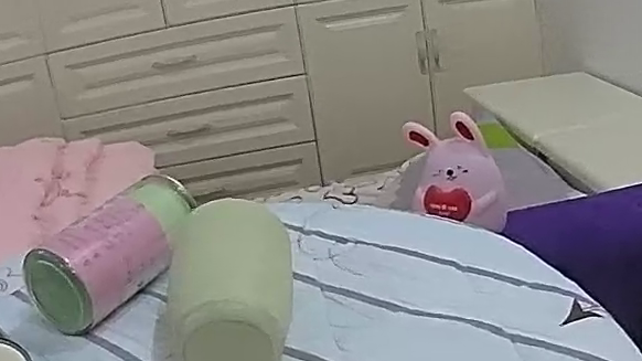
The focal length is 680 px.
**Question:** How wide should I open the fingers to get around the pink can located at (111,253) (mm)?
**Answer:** 64 mm

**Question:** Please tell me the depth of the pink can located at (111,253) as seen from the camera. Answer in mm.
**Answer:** 459 mm

